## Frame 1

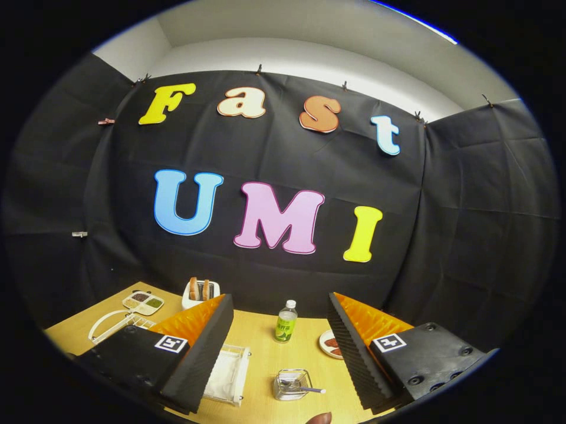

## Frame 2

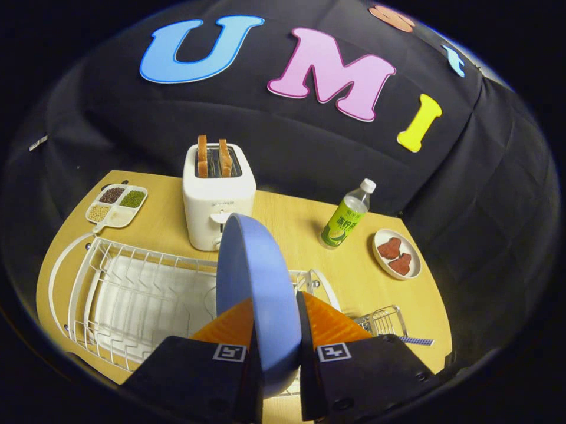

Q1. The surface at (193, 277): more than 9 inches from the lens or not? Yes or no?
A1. yes

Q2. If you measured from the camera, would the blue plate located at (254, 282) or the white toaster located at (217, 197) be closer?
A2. the blue plate

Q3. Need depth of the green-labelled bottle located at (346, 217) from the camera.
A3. 15.4 inches

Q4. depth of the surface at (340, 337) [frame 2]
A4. 2.9 inches

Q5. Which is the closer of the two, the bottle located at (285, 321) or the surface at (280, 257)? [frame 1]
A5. the bottle located at (285, 321)

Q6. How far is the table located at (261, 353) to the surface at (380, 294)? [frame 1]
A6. 29.5 inches

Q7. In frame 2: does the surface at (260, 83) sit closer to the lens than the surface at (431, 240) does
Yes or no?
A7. yes

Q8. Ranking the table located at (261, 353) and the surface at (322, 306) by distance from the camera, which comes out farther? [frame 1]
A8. the surface at (322, 306)

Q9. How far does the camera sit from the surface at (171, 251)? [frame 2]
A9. 12.8 inches

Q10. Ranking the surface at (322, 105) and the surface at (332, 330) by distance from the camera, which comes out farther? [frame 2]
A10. the surface at (322, 105)

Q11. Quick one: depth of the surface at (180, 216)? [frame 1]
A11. 29.7 inches

